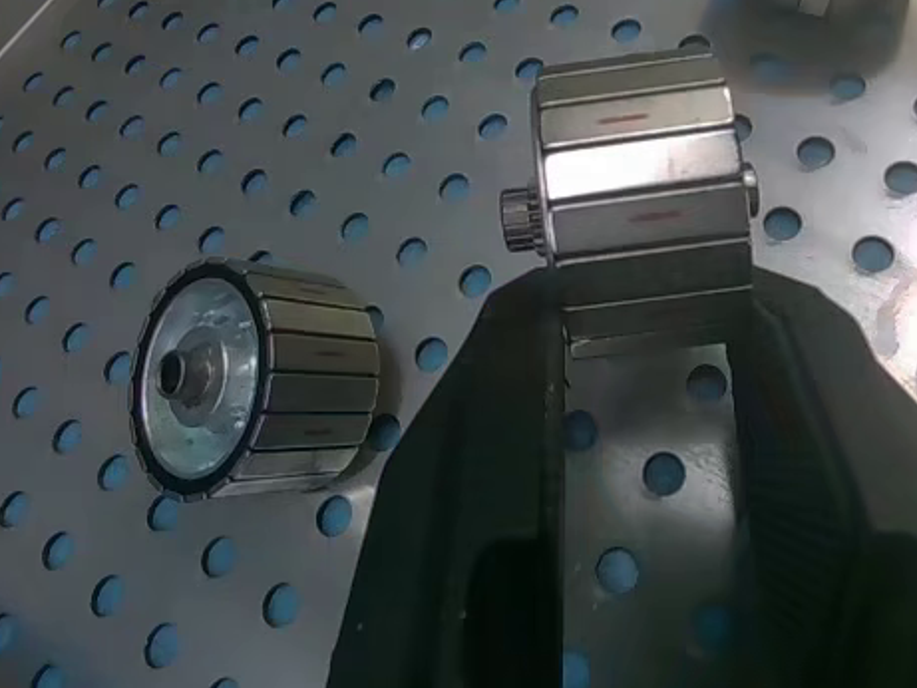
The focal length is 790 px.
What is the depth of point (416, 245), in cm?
14.7
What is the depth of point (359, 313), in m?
0.124
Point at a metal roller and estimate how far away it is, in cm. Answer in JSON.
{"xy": [255, 370], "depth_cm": 11.0}
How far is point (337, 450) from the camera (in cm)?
12.1
